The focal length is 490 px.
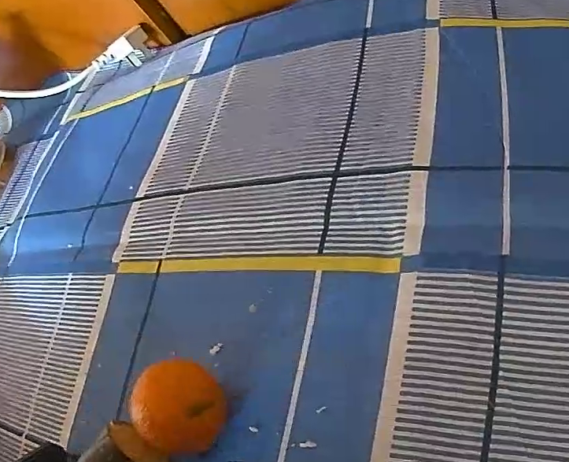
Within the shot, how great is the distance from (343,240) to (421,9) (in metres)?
0.16

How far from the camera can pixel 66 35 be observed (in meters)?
0.43

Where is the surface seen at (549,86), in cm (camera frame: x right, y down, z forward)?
(12.2, -7.6, 20.0)

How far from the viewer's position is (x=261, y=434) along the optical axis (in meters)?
0.18

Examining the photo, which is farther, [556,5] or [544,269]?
[556,5]

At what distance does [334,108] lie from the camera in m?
0.25

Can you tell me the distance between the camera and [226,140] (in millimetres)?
281

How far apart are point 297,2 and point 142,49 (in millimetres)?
152

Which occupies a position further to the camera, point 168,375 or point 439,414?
point 168,375

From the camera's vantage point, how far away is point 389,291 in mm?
184

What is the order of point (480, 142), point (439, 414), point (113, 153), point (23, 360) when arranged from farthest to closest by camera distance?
1. point (113, 153)
2. point (23, 360)
3. point (480, 142)
4. point (439, 414)

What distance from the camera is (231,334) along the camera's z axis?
0.685ft

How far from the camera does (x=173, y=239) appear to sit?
259 millimetres

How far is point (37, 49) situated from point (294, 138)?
36.4cm

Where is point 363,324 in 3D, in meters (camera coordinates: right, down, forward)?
(0.031, 0.036, 0.182)

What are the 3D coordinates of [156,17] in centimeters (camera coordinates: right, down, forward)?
(-11.7, -20.1, 40.6)

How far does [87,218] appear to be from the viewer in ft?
1.02

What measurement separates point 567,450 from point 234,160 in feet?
0.70

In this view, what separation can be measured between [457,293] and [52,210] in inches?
11.70

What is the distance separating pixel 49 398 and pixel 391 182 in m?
0.22

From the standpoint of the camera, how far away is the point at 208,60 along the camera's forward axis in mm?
343

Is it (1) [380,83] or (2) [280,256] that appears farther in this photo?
(1) [380,83]

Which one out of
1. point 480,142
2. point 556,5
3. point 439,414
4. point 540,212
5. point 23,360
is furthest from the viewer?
point 23,360
